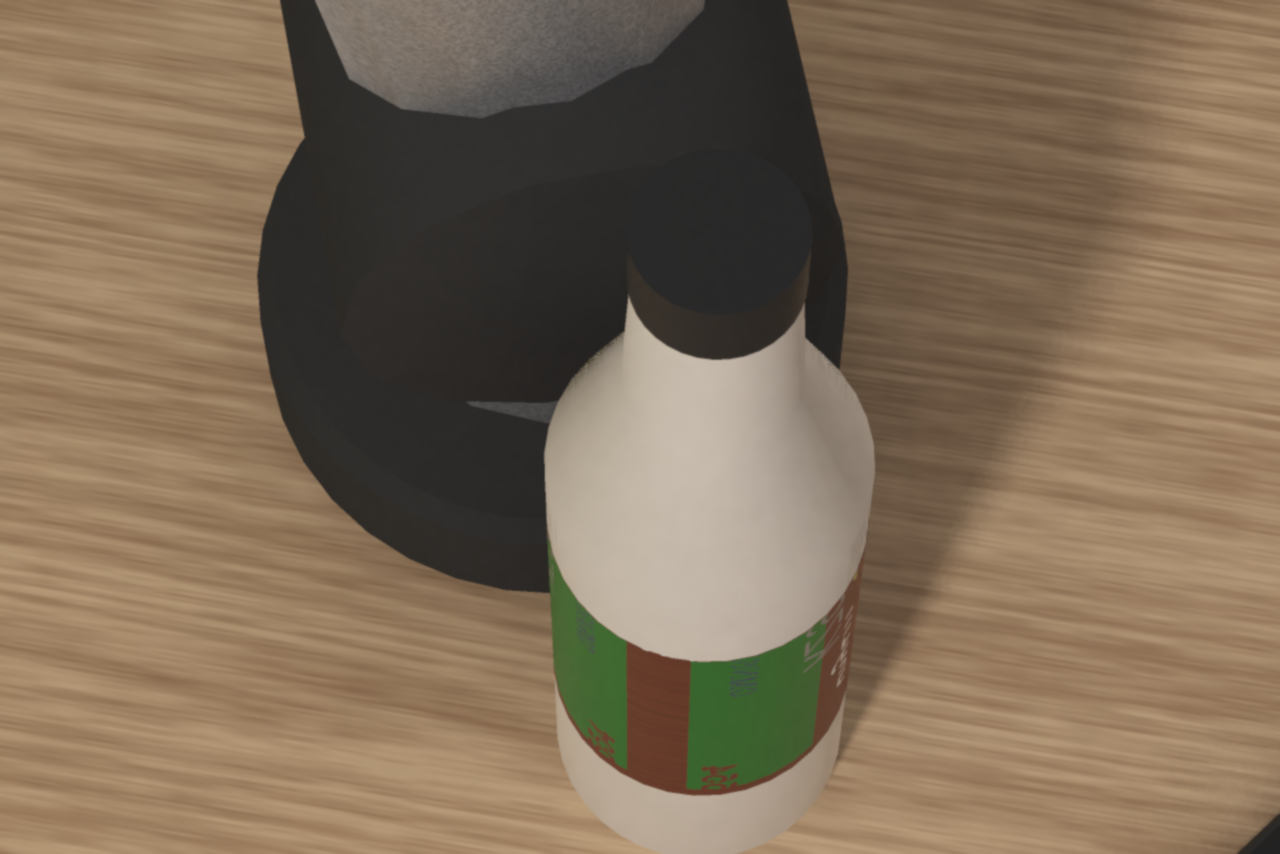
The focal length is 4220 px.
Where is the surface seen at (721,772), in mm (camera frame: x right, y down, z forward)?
(16, 68, 829)

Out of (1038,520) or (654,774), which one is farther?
(1038,520)

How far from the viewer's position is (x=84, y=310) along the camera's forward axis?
0.930 meters

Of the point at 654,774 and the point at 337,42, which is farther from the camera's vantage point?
the point at 654,774

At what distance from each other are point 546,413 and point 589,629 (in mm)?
100

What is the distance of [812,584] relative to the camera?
75.5 centimetres

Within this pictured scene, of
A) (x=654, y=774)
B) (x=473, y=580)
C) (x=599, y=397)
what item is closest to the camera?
(x=599, y=397)

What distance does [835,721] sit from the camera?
0.853m

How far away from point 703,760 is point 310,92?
0.151m

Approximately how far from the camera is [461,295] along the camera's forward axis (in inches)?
30.77

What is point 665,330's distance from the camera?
0.685 meters

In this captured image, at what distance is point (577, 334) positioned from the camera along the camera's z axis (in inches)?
31.76

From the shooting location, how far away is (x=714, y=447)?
0.719m

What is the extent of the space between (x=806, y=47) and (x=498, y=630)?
157mm

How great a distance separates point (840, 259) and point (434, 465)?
0.323ft

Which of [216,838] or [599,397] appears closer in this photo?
[599,397]

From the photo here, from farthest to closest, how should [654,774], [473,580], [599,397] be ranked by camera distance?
[473,580] → [654,774] → [599,397]

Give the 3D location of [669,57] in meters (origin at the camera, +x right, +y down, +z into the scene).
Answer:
(0.005, -0.067, 0.761)

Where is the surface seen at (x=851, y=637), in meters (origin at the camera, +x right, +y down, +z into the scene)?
(0.041, 0.041, 0.820)

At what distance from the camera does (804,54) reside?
3.136 feet

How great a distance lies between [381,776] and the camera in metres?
0.886

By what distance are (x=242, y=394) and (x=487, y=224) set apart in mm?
177

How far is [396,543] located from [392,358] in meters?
0.104
